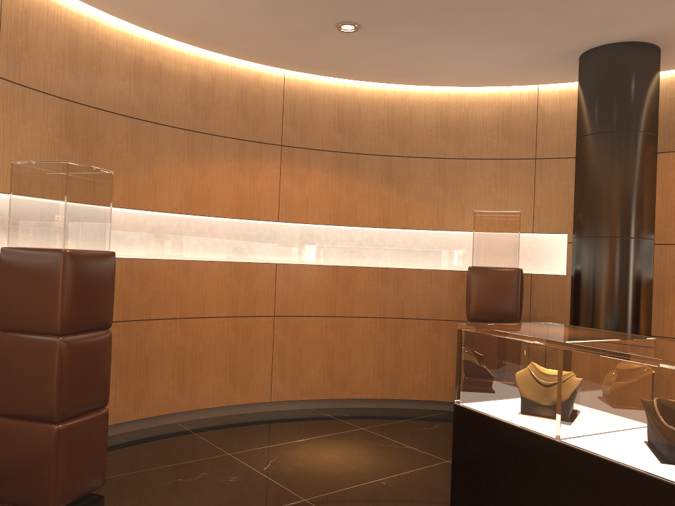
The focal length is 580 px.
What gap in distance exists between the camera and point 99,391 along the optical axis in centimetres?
356

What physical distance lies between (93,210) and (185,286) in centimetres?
176

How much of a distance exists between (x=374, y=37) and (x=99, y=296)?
9.53 feet

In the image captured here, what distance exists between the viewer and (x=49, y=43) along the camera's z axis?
13.6 ft

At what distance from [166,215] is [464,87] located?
10.7ft

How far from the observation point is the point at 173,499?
11.7 ft

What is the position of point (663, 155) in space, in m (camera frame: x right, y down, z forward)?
(2.95, -0.88, 5.29)

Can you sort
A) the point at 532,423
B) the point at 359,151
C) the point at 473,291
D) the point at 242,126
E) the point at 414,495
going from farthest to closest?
the point at 359,151
the point at 242,126
the point at 473,291
the point at 414,495
the point at 532,423

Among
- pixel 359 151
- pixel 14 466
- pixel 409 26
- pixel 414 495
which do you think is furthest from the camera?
pixel 359 151

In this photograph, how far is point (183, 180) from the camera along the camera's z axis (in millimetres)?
5145

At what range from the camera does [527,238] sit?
585 cm

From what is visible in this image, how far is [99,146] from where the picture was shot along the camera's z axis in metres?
4.55

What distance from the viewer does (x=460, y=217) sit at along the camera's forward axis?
5995 millimetres

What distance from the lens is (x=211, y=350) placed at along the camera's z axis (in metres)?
5.34

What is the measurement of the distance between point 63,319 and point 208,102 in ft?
8.85

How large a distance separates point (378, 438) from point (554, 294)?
2.27 metres

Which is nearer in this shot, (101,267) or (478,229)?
(101,267)

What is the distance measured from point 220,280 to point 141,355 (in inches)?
38.0

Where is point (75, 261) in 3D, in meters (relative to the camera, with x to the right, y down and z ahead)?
(-1.49, 0.05, 3.32)

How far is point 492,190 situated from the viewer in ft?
19.5

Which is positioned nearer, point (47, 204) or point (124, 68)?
point (47, 204)

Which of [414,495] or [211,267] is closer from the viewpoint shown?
[414,495]

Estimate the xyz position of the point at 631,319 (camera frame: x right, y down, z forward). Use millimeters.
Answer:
(2285, 521, 4549)
